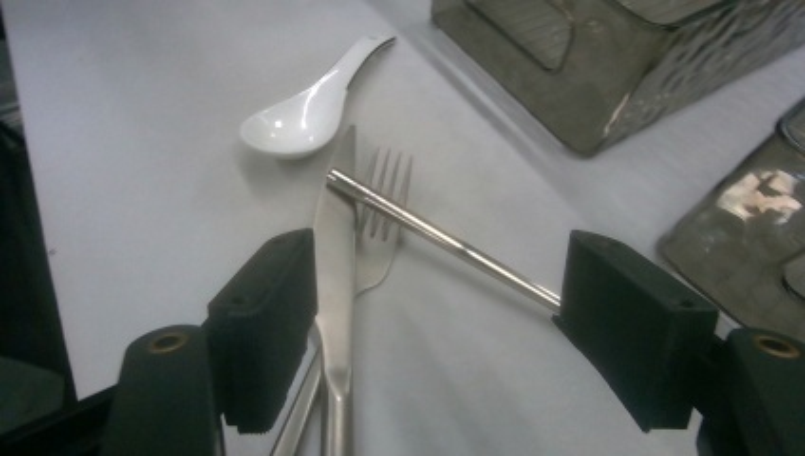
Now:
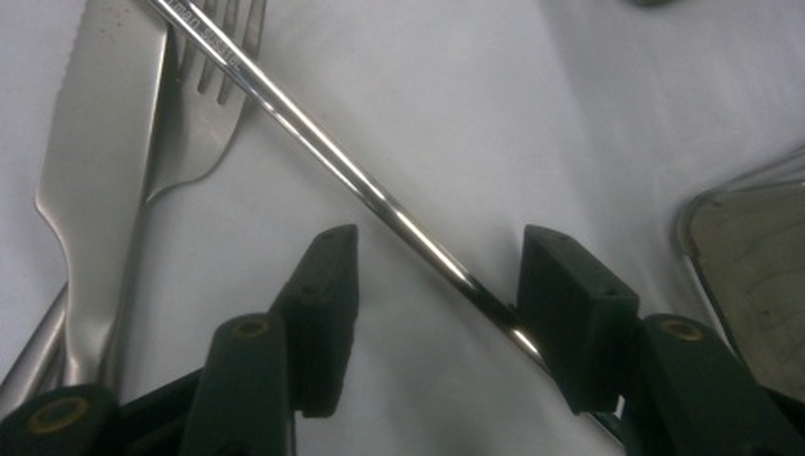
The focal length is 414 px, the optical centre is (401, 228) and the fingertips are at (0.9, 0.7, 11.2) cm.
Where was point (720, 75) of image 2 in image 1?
[639, 180]
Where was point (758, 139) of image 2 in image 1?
[676, 206]
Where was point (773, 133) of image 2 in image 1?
[682, 202]
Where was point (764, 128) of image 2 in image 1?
[676, 200]
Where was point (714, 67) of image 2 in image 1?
[635, 177]
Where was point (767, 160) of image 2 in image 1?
[685, 214]
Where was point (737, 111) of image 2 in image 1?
[658, 195]
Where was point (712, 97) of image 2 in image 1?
[641, 191]
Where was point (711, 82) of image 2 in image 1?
[636, 184]
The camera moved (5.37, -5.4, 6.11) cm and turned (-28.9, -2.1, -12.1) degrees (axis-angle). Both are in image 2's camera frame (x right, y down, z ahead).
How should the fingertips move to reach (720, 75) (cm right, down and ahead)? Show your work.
In image 1: (639, 180)
Lens distortion: small
With the camera's turn undone = (639, 180) rotated by (28.9, 2.1, 12.1) degrees = (736, 1)
Shift in y = 1 - 75 = -74 px
Pixels from centre = 1 - 228 = -227 px
Depth = (focal length * move down - pixels from centre * move ahead) / shift = (414 * (-5.4) - (-227) * 6.11) / (-74) = (-2235.6 - (-1386.97)) / (-74) = -848.63 / (-74) = 11.5 cm
Right of the camera = (x - centre x) * depth / focal length = (720 - 401) * 11.5 / 414 = 8.9 cm
Down from the camera = (y - centre y) * depth / focal length = (75 - 228) * 11.5 / 414 = -4.2 cm
Offset = (right, down, depth) - fingertips = (8.9, -4.2, 11.5) - (0.9, 0.7, 11.2) = (8.0, -4.9, 0.3) cm
If I closed now, would that point be between the fingertips? no
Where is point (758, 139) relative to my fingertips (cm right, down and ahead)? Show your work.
In image 1: (676, 206)
Lens distortion: small
With the camera's turn undone = (676, 206) rotated by (28.9, 2.1, 12.1) degrees = (760, 44)
Shift in y = 44 - 139 = -95 px
Pixels from centre = 44 - 228 = -184 px
Depth = (focal length * move down - pixels from centre * move ahead) / shift = (414 * (-5.4) - (-184) * 6.11) / (-95) = (-2235.6 - (-1124.24)) / (-95) = -1111.36 / (-95) = 11.7 cm
Right of the camera = (x - centre x) * depth / focal length = (758 - 401) * 11.7 / 414 = 10.1 cm
Down from the camera = (y - centre y) * depth / focal length = (139 - 228) * 11.7 / 414 = -2.5 cm
Offset = (right, down, depth) - fingertips = (10.1, -2.5, 11.7) - (0.9, 0.7, 11.2) = (9.2, -3.2, 0.5) cm
If I closed now, would that point be between the fingertips? no
